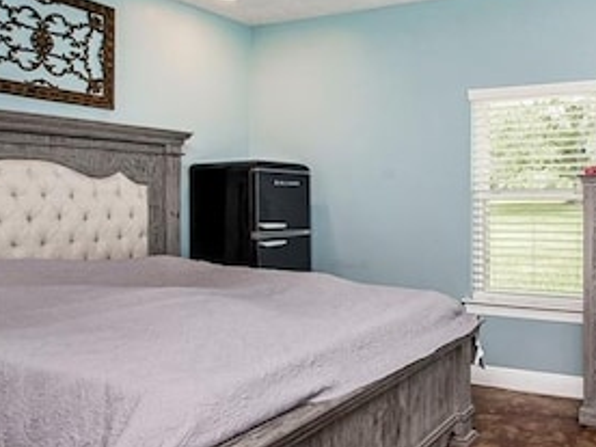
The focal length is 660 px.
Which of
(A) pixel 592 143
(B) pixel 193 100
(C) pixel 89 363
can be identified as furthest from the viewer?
(B) pixel 193 100

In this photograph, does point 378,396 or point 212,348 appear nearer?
point 212,348

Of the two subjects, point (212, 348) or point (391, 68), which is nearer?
point (212, 348)

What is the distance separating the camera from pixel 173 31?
4.37 m

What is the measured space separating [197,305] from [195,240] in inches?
83.1

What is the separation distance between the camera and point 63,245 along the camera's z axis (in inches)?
139

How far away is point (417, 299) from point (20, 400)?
65.5 inches

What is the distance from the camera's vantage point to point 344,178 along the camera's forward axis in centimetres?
473

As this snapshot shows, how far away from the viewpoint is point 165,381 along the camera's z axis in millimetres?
1737

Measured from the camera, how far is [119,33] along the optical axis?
3.99 meters

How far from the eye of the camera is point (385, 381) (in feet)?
8.02

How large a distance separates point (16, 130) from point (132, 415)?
2.14 metres

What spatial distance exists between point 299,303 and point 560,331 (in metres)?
2.05

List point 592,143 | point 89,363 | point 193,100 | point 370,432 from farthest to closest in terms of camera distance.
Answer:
point 193,100 > point 592,143 > point 370,432 > point 89,363

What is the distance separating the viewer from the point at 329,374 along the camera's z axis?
2.17 metres

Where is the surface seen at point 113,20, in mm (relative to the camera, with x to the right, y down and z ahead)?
(-1079, -1207, 3905)

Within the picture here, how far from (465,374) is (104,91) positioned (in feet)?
8.33

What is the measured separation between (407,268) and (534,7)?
1.91 m

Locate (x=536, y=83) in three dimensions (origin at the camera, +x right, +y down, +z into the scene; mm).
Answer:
(1494, -877, 3942)

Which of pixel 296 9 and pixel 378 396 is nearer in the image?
pixel 378 396

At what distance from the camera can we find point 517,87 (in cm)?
400

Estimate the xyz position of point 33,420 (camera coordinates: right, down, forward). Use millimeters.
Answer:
(-665, 493, 1795)

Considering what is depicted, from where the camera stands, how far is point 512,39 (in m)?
4.01
